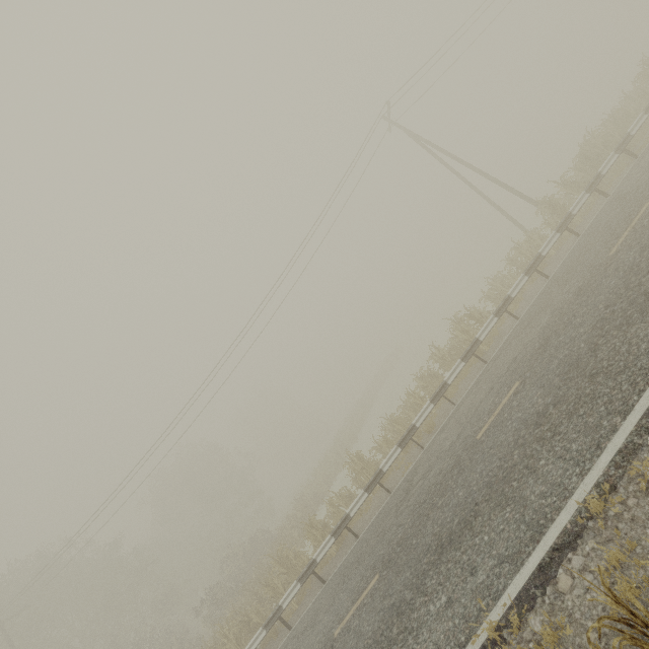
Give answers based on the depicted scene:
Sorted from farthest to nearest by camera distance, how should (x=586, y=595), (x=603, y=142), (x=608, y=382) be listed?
1. (x=603, y=142)
2. (x=608, y=382)
3. (x=586, y=595)

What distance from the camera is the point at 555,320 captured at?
8.66 meters

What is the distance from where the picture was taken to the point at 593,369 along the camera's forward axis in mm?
5914

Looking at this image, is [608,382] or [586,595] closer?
[586,595]

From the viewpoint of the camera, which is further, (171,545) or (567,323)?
(171,545)

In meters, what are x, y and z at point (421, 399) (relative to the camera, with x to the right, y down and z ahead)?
(4.24, 3.27, 14.22)

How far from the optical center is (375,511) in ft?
40.3

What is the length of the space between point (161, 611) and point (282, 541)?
18569 mm

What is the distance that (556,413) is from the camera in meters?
6.02

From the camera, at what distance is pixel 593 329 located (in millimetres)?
6754

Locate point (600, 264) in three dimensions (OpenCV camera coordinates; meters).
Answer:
(7.23, -1.58, 8.49)

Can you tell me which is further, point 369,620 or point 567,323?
point 567,323

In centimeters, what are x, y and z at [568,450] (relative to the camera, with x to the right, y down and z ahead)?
(388, 201, 517)

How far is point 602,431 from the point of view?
4840 millimetres

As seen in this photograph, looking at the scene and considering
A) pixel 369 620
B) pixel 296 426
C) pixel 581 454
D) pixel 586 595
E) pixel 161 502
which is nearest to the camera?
pixel 586 595

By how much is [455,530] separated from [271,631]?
37.3 ft

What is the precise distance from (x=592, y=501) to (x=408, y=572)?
14.0 ft

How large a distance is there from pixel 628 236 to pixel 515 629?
8961 millimetres
